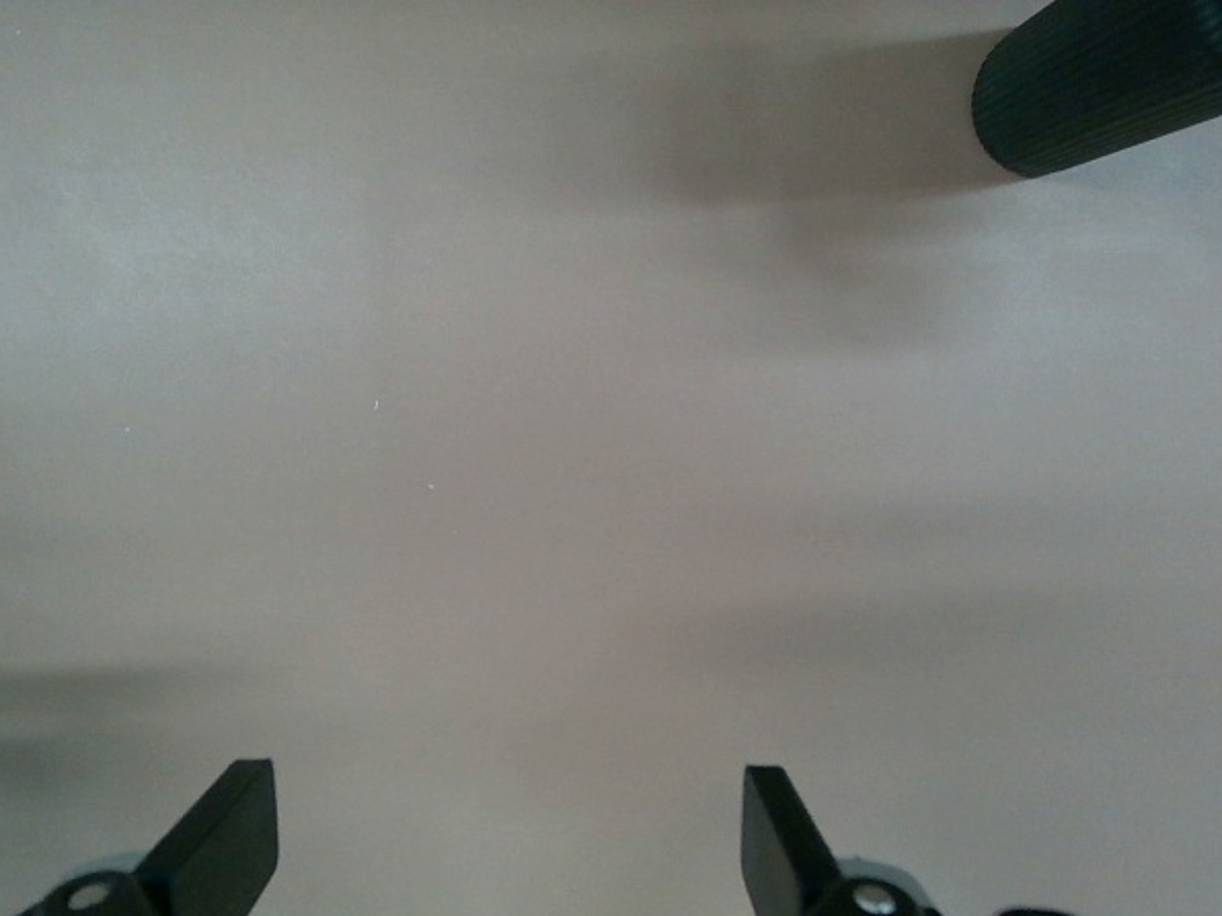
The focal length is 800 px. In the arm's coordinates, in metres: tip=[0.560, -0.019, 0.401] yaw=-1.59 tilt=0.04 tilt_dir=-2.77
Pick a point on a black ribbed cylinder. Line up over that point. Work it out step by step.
Black ribbed cylinder: at (1095, 77)
Going straight down, the gripper lands at: (539, 492)
Gap right in the image: about 0.281 m
Gap up in the image: about 0.223 m
Image right, in the arm's axes = (cos(yaw), sin(yaw)) = (cos(-1.59), sin(-1.59)) = (-0.019, -1.000)
Image up, in the arm's axes = (-sin(yaw), cos(yaw)) = (1.000, -0.019)
Move = gap right * image right + gap up * image up = 0.281 * (-0.019, -1.000) + 0.223 * (1.000, -0.019) = (0.218, -0.285) m
Goal = tip + move = (0.560, -0.019) + (0.218, -0.285) = (0.778, -0.304) m
Length of the move = sqrt(0.218^2 + (-0.285)^2) = 0.359 m
Lined up before the move (within 0.02 m)? 0.359 >= 0.02, so no
